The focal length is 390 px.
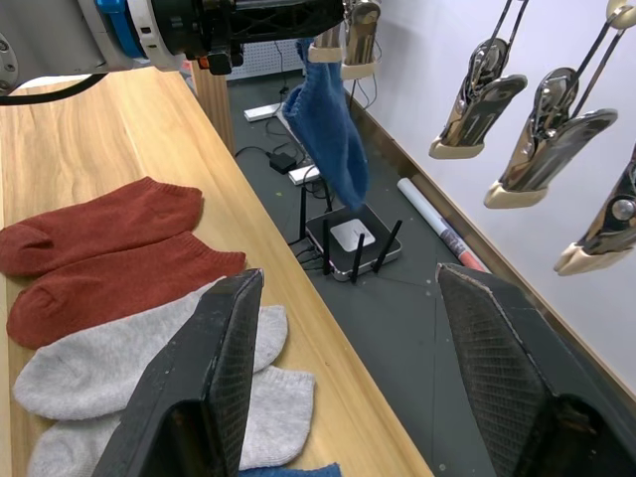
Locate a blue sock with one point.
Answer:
(330, 125)

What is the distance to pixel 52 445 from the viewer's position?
0.25 metres

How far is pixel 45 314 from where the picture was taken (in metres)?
0.31

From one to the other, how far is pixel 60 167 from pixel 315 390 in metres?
0.40

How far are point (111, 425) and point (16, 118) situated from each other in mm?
469

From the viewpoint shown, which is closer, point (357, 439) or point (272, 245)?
point (357, 439)

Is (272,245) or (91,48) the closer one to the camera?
(91,48)

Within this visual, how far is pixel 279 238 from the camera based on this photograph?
0.40 meters

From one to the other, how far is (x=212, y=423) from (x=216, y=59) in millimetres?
232

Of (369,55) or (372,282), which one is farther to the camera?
(372,282)

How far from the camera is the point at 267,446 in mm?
260

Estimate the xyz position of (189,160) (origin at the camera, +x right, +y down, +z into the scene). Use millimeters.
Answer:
(-161, -93, 475)

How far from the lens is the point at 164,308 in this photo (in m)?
0.33

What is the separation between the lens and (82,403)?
0.27 metres

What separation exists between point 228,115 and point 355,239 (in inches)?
24.01

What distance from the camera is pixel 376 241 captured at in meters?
1.14

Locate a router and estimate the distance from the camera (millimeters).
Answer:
[350,237], 1149 millimeters

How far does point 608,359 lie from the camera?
2.858ft

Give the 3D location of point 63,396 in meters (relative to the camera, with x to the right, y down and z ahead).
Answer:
(-0.181, 0.112, 0.269)
